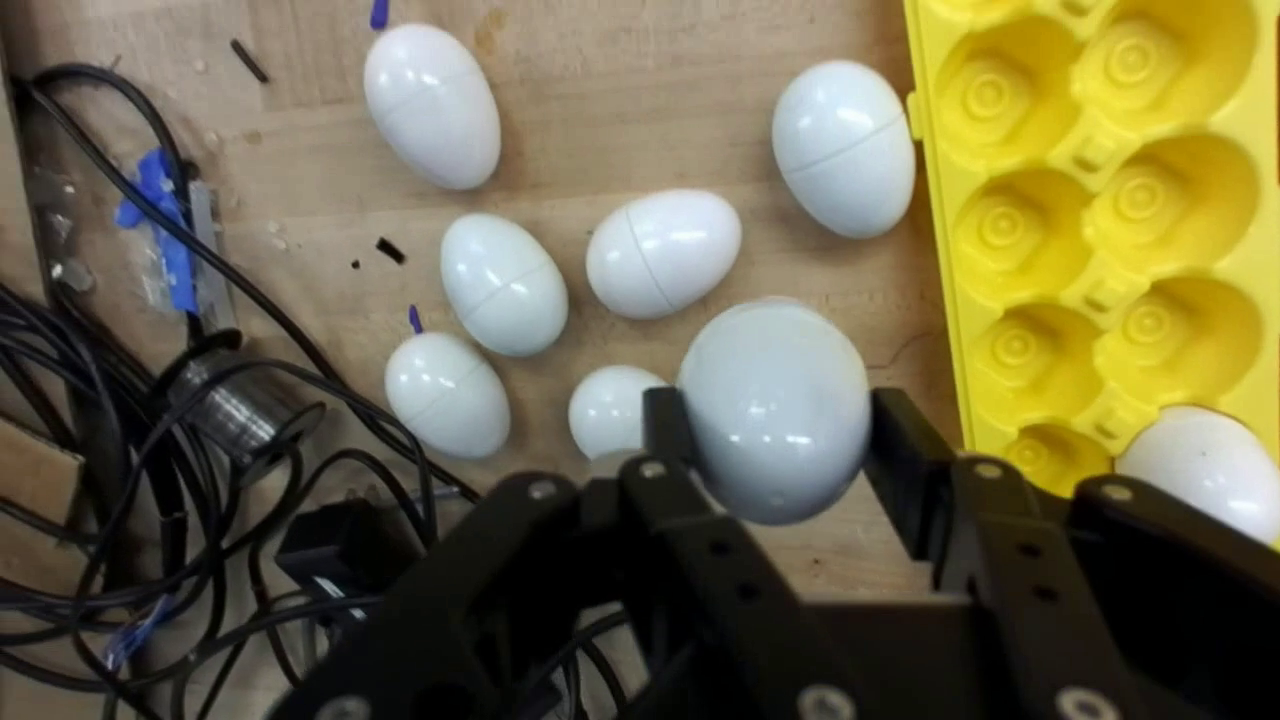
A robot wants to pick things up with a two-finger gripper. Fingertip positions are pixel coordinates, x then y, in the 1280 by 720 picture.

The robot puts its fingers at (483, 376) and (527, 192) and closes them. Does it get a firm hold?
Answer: No

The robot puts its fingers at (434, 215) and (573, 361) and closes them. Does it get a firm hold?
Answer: Yes

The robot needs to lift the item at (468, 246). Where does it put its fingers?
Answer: [[502, 178], [525, 371]]

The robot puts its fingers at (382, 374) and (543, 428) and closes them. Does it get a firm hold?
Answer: Yes

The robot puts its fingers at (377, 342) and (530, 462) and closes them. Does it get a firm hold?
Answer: Yes

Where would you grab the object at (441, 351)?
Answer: [[406, 323], [519, 451]]

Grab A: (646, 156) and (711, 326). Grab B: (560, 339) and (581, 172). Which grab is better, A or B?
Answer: A

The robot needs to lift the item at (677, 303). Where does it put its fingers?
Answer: [[606, 185], [726, 308]]

